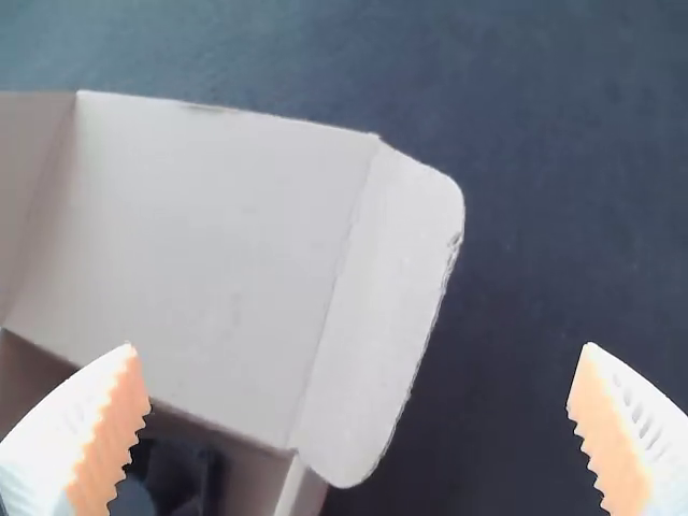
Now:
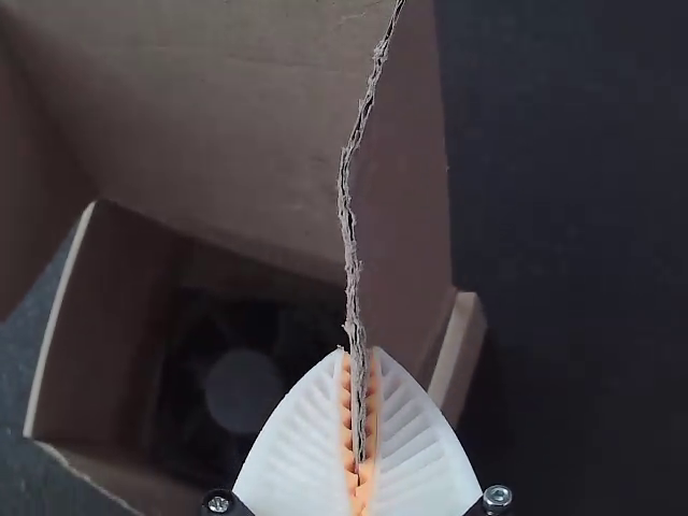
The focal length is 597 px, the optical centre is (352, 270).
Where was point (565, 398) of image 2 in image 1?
out of view
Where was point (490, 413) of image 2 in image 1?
out of view
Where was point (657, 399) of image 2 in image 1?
out of view
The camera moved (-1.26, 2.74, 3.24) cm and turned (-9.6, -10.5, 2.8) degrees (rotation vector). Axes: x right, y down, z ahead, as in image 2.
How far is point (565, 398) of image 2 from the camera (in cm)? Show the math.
Same point in image 1: out of view, so can't triangulate
Depth ≈ 25.6 cm
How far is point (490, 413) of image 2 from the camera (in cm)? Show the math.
Same point in image 1: out of view, so can't triangulate
Depth ≈ 26.5 cm
